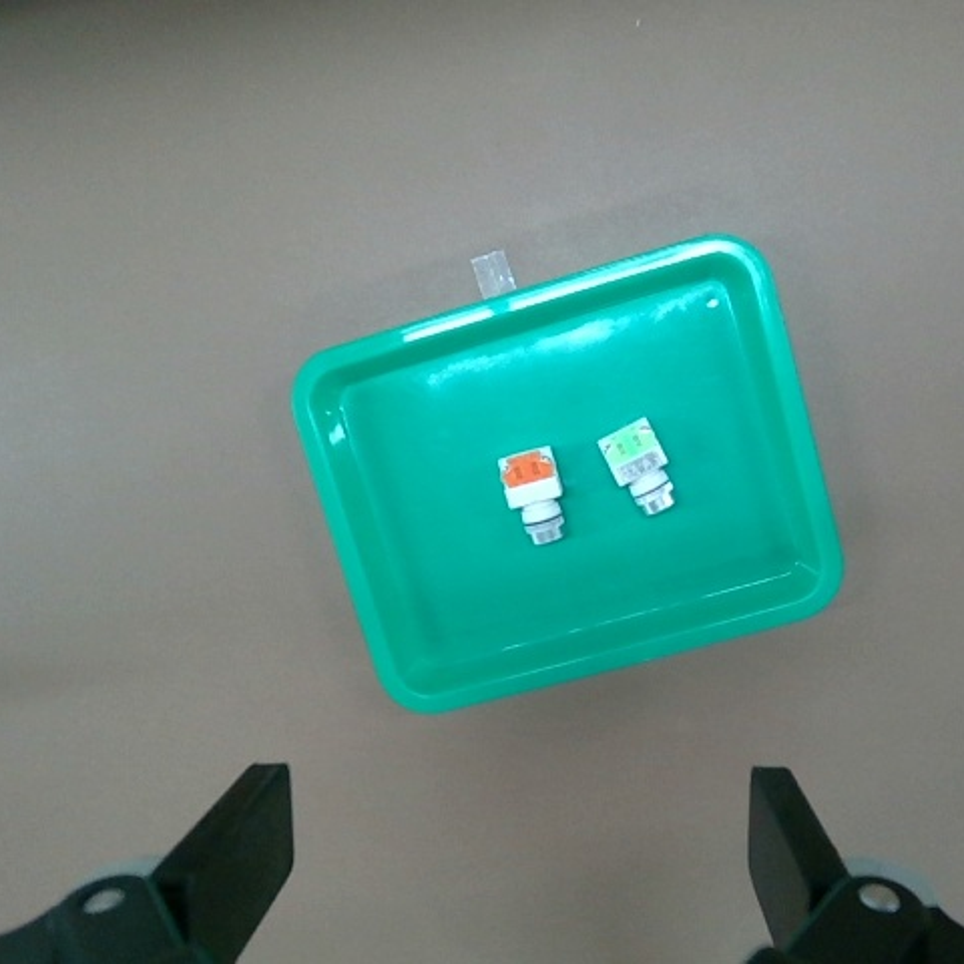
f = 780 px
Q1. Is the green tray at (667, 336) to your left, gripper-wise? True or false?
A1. false

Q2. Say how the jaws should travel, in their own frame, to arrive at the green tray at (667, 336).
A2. right: 75 millimetres, then up: 135 millimetres, then forward: 384 millimetres

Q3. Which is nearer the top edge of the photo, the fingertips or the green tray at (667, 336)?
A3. the green tray at (667, 336)

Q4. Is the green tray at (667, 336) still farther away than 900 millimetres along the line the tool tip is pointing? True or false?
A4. false

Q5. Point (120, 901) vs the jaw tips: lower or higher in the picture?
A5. lower

